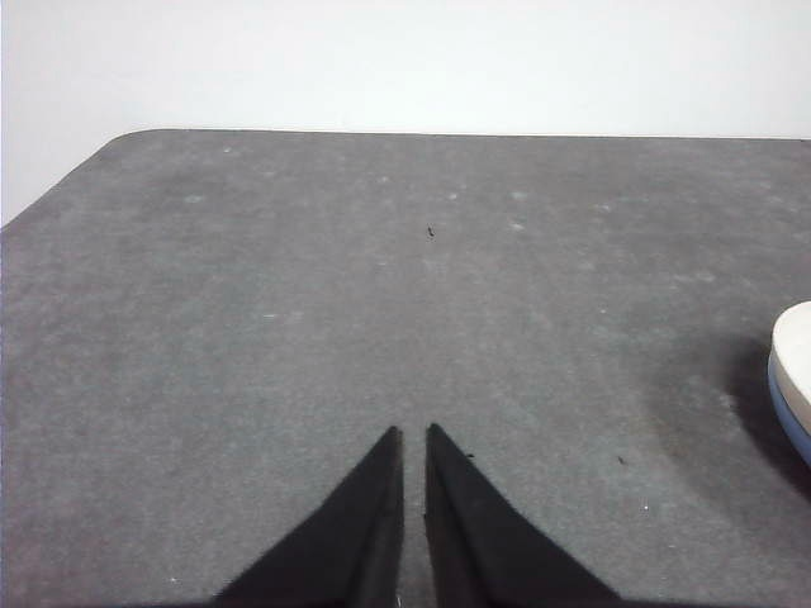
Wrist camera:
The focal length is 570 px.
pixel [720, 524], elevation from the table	0.000 metres.
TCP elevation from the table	0.120 metres.
